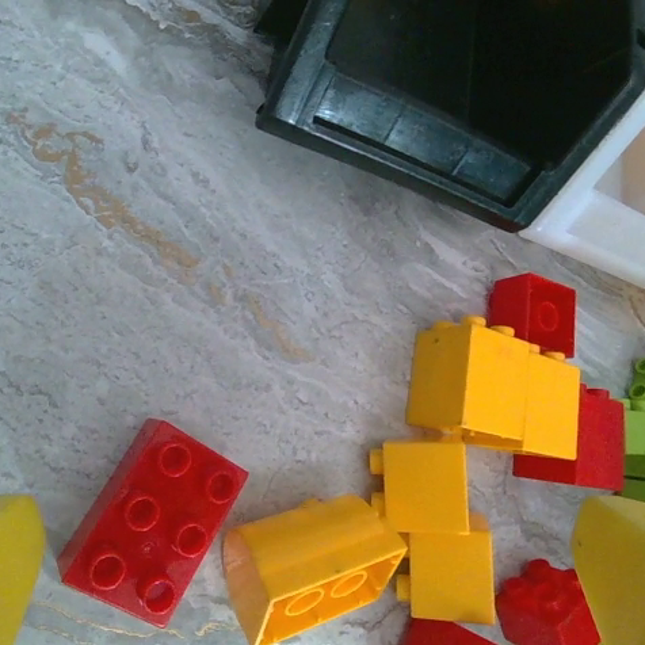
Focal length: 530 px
Q1. Is the width of the red brick at (155,519) too great for fingers that open to 5 centimeters?
(A) Yes (B) No
A1. (B) No

Q2. To reach the red brick at (155,519), which way would the tipped orange brick at (313,567) need to slide across the image, right or left?
(A) left (B) right
A2. (A) left

